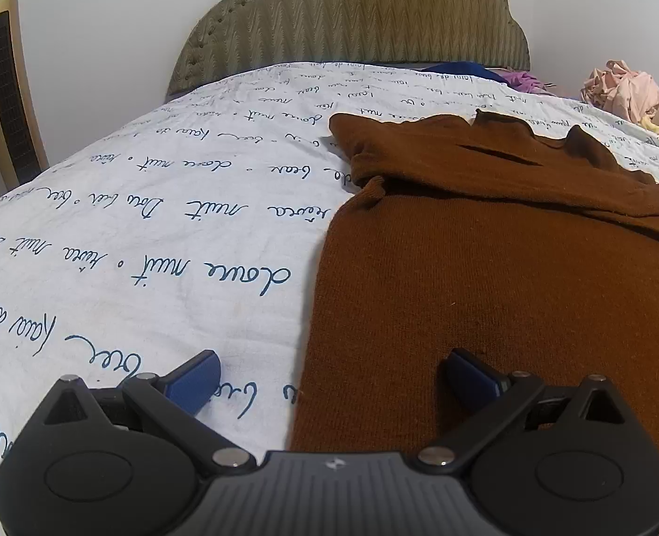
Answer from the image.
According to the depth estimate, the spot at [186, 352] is 0.14 metres from the camera.
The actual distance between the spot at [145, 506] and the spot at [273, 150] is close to 0.31 metres.
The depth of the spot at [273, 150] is 0.31 metres.
